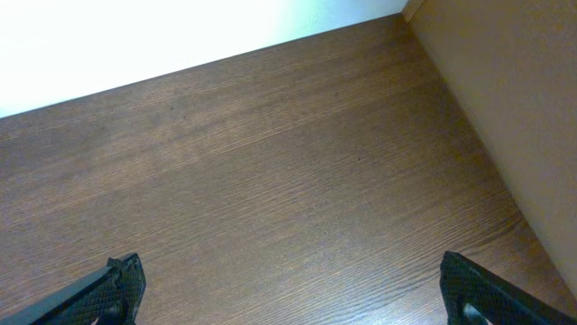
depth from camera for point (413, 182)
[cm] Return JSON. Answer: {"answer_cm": 45.0}
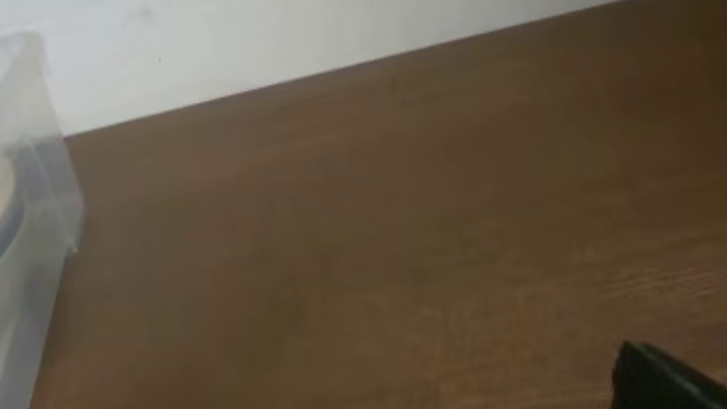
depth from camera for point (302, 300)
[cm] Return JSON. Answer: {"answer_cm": 36.7}
